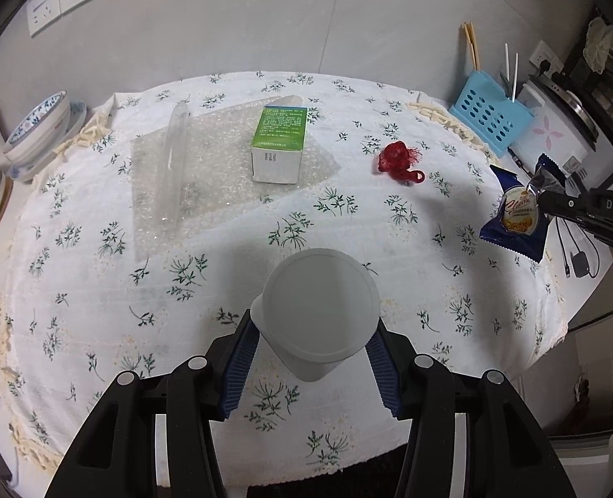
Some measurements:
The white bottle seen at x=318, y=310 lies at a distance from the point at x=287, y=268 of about 2 cm.
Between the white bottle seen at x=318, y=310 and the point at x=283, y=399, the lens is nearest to the white bottle seen at x=318, y=310.
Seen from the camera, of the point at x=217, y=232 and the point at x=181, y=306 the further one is the point at x=217, y=232.
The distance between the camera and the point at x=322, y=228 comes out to 25 cm.
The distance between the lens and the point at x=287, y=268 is 9 cm.
